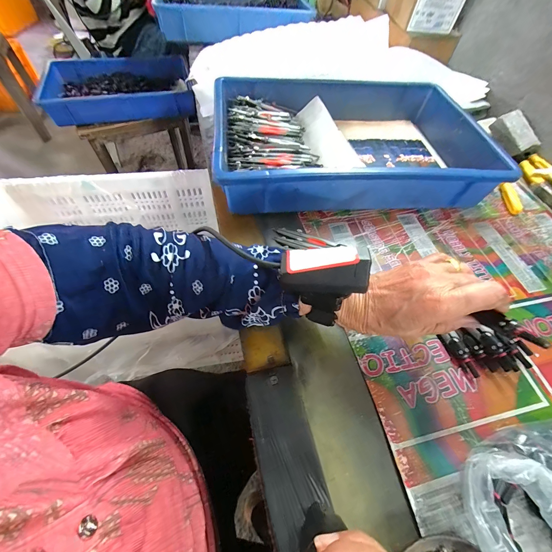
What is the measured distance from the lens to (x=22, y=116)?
136.7cm

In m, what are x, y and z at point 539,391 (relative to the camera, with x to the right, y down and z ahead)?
(0.279, 0.122, 0.274)

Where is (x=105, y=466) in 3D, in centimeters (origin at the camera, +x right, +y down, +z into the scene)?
(-13.2, 14.8, 19.9)

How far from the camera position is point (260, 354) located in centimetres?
27.2

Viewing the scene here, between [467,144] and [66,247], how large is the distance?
1.920ft

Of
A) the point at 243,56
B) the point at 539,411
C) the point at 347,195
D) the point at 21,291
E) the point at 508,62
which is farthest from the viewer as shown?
the point at 243,56

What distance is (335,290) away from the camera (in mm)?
204

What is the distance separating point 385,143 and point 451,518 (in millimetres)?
545

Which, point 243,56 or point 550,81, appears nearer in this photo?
point 550,81

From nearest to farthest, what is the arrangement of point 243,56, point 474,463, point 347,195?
point 474,463
point 347,195
point 243,56

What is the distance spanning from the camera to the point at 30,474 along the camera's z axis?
0.513 feet

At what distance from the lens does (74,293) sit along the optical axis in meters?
0.187

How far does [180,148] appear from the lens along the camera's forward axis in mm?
1061

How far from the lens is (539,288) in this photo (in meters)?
0.343

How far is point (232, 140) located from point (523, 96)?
1.899 feet

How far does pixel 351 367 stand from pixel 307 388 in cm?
5.3

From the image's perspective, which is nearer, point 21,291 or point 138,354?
point 21,291

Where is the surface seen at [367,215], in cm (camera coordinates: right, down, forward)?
(14.1, -9.3, 39.6)

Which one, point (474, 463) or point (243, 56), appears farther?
point (243, 56)

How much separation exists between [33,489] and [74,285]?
4.99 inches

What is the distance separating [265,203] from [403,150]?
317 millimetres

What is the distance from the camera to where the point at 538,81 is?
480 millimetres

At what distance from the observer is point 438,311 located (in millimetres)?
192
